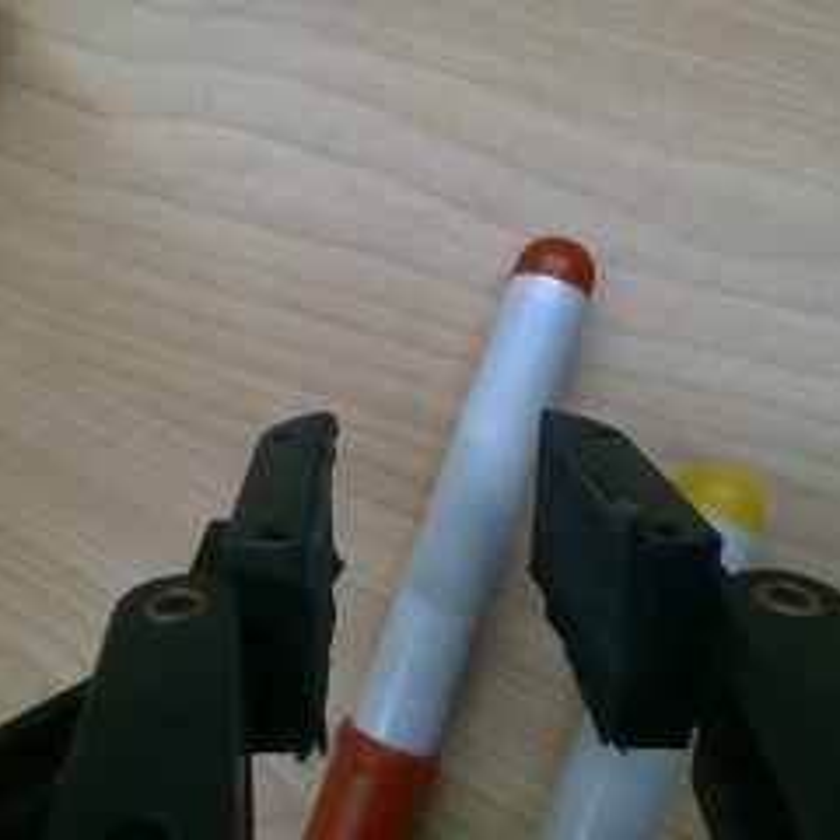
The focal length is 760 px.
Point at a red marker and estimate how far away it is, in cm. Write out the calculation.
Pixel: (470, 509)
Edges: (417, 532), (500, 559)
Span in pixels = sqrt((500 - 417)^2 + (559 - 532)^2) = 87 px
True span ≈ 1.5 cm
Depth = focal length * true span / span in pixels = 760 * 1.5 / 87 = 13.1 cm
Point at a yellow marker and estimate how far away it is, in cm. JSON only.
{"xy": [719, 495], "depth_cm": 12.0}
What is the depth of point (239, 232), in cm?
15.5
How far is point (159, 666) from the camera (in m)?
0.060
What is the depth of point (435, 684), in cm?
12.2
